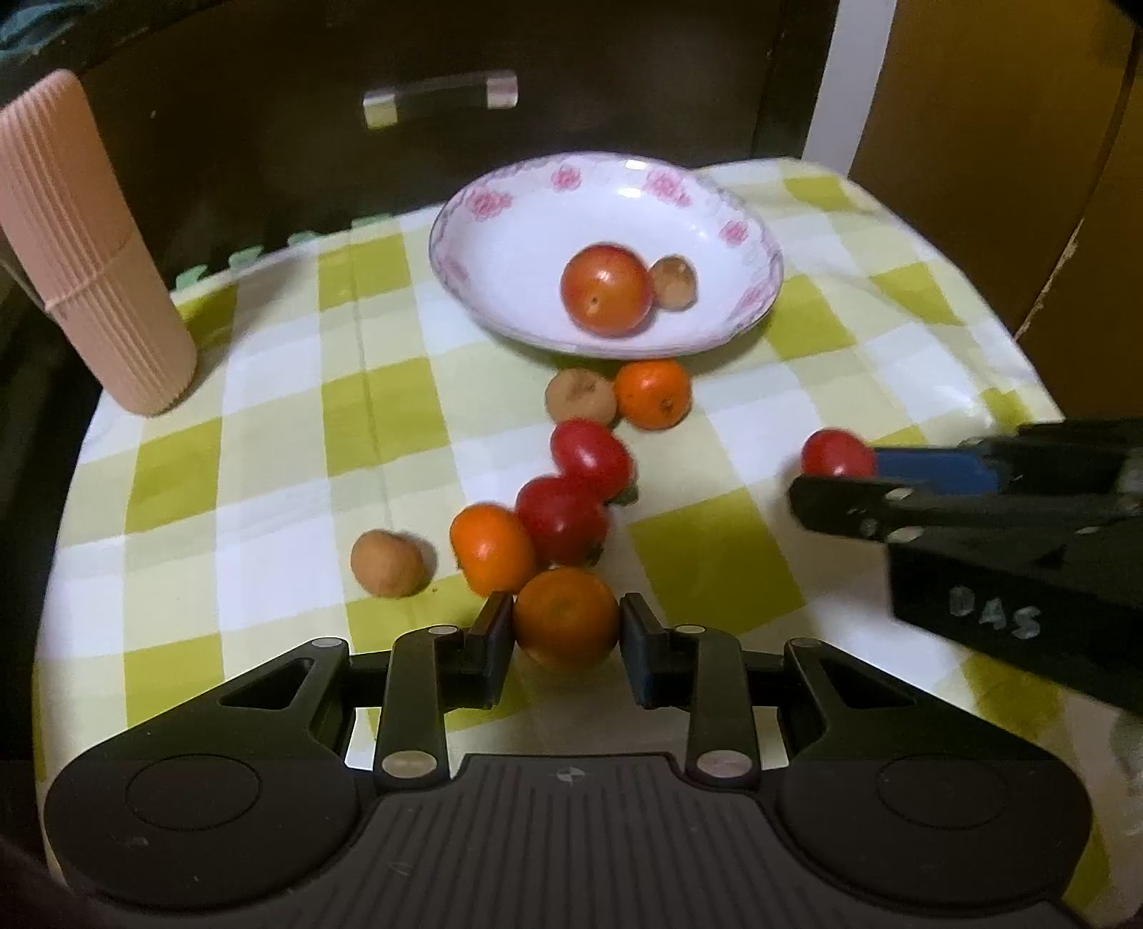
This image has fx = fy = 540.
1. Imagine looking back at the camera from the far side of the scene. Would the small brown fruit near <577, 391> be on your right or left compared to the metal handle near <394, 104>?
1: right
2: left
2: left
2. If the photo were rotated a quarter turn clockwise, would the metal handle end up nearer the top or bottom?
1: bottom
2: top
2: top
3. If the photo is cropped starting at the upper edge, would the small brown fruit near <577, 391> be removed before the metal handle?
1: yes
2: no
2: no
